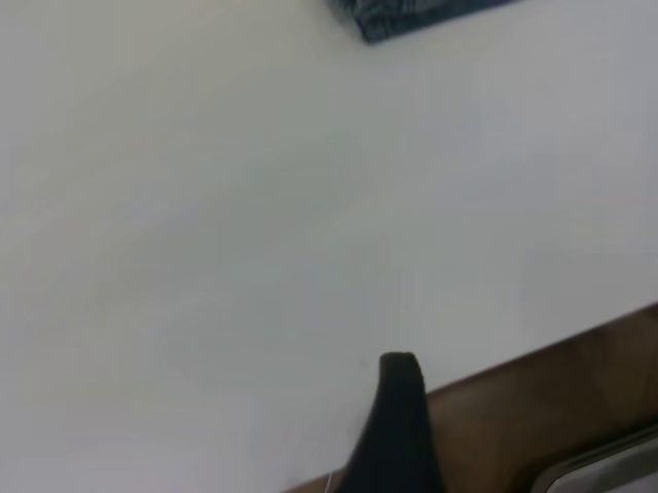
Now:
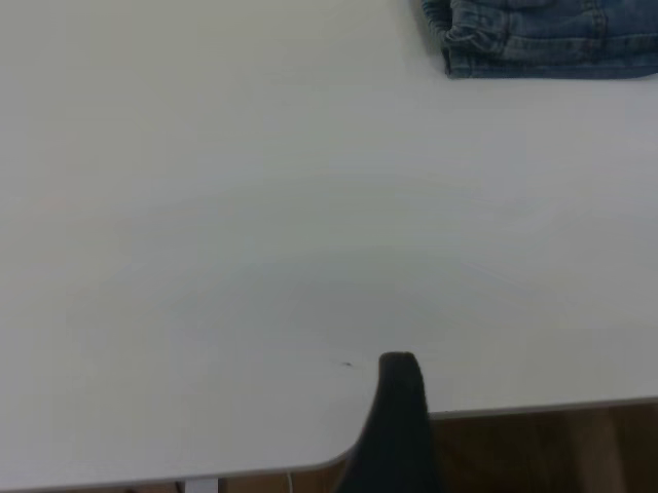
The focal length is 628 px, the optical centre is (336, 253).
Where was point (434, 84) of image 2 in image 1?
[356, 58]
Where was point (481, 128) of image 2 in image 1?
[417, 96]
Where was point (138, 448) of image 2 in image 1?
out of view
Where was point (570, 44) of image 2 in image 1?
out of view
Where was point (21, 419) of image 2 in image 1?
out of view
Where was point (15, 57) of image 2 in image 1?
out of view
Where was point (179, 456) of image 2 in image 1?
out of view
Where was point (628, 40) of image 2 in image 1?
out of view
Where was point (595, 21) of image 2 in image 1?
out of view
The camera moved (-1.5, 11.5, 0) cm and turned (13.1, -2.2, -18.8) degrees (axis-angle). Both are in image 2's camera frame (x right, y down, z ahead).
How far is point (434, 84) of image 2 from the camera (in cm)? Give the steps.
In image 1: (356, 58)
Lens distortion: small
Corrected for the turn = (356, 58) rotated by (-13.1, 2.2, 18.8) degrees = (415, 224)
Shift in y = 224 - 84 = 140 px
Pixels from centre = 224 - 253 = -29 px
Depth = (focal length × move down - pixels from centre × move ahead) / shift = (628 × 11.5 - (-29) × 0) / 140 = (7222 - 0) / 140 = 7222 / 140 = 51.6 cm
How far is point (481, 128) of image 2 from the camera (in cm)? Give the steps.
In image 1: (417, 96)
Lens distortion: small
Corrected for the turn = (417, 96) rotated by (-13.1, 2.2, 18.8) degrees = (461, 277)
Shift in y = 277 - 128 = 149 px
Pixels from centre = 277 - 253 = 24 px
Depth = (focal length × move down - pixels from centre × move ahead) / shift = (628 × 11.5 - 24 × 0) / 149 = (7222 - 0) / 149 = 7222 / 149 = 48.5 cm
